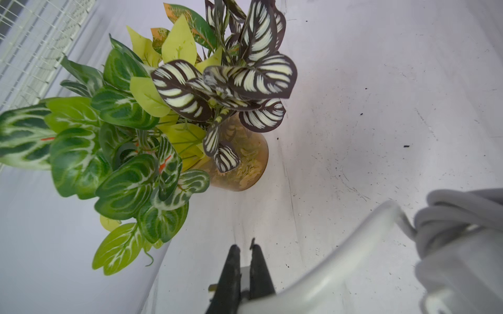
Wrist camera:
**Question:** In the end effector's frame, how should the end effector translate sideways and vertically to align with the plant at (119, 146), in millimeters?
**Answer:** It's 119 mm to the left and 20 mm up in the gripper's frame.

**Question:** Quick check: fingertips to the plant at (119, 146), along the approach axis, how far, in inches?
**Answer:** Around 3.5 in to go.

